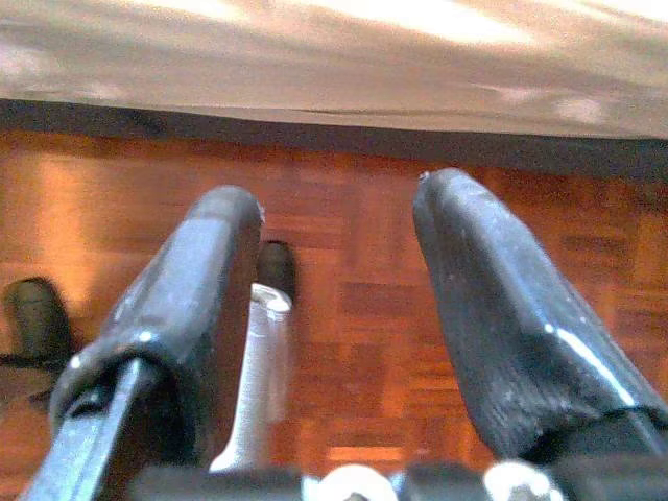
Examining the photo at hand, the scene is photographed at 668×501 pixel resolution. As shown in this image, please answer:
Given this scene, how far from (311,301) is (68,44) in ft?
1.681

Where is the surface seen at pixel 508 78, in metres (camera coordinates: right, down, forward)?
(0.123, -0.117, 0.290)

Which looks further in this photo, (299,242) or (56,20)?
(299,242)

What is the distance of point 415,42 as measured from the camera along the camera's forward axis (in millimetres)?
252

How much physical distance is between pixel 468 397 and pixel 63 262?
740 millimetres

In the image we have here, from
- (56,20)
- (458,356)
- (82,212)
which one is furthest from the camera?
(82,212)

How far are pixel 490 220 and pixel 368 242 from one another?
624 millimetres

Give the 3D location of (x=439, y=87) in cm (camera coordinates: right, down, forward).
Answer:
(7.7, -11.6, 30.2)

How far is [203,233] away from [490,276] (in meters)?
0.046

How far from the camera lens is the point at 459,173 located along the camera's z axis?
0.088 m

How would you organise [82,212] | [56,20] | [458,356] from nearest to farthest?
[458,356], [56,20], [82,212]

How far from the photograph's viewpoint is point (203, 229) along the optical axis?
7.0 cm

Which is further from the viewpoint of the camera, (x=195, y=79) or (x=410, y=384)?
(x=410, y=384)

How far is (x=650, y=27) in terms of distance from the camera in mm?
249

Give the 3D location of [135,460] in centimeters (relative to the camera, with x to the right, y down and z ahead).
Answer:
(-2.7, 2.9, 5.6)

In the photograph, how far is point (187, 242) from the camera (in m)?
0.067

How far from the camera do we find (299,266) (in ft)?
2.276

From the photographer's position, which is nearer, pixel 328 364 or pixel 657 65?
pixel 657 65

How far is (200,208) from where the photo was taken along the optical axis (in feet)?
0.255

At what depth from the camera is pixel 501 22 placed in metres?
0.243

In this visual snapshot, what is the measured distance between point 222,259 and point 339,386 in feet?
2.293

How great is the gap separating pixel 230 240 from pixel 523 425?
5.4cm

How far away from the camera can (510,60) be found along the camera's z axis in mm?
264
